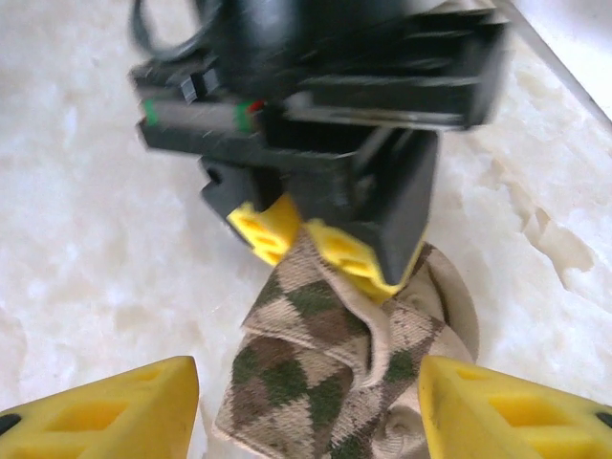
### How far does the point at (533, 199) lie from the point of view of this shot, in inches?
The point at (533, 199) has a depth from the camera of 8.2 in.

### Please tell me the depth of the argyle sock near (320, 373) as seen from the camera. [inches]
Seen from the camera, the argyle sock near (320, 373) lies at a depth of 4.8 in.

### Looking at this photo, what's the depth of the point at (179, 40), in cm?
The point at (179, 40) has a depth from the camera of 24.2 cm.

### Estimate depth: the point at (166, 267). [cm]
In this image, the depth of the point at (166, 267) is roughly 17.9 cm.

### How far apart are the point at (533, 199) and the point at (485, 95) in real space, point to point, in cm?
Going straight from the point at (533, 199) to the point at (485, 95) covers 16.8 cm.

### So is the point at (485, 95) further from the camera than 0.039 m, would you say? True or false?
True.

